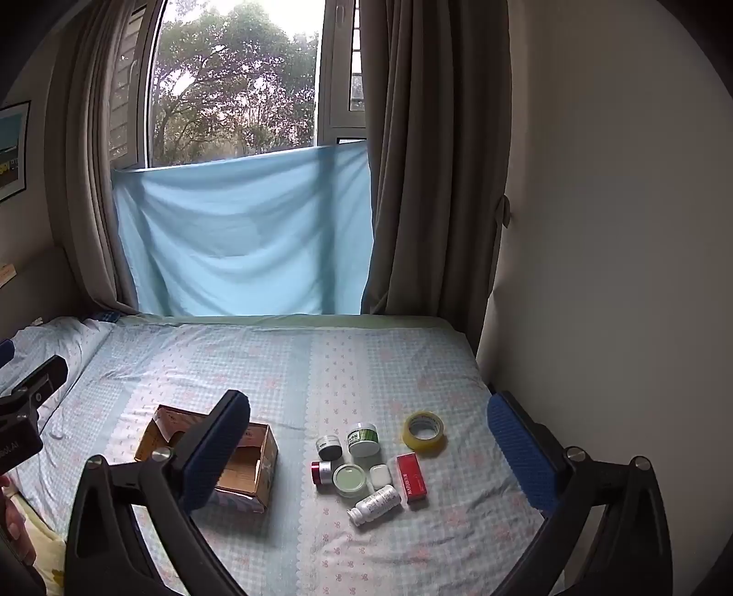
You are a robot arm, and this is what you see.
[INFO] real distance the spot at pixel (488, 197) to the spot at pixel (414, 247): 0.317 m
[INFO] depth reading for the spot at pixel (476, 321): 1.054 m
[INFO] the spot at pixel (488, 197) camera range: 0.832 m
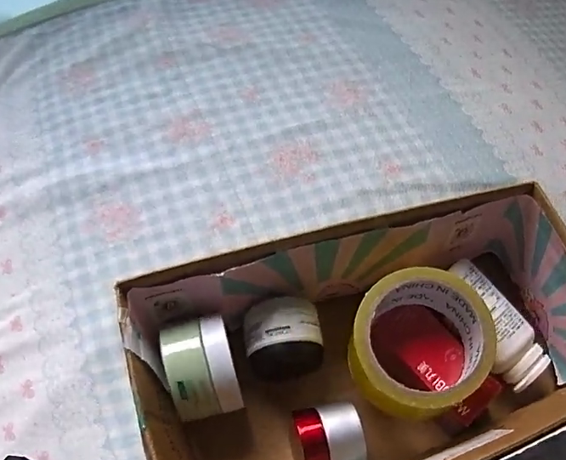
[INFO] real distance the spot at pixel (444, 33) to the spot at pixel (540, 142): 0.189 m
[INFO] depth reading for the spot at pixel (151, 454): 0.258 m
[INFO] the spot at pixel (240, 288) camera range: 0.351 m
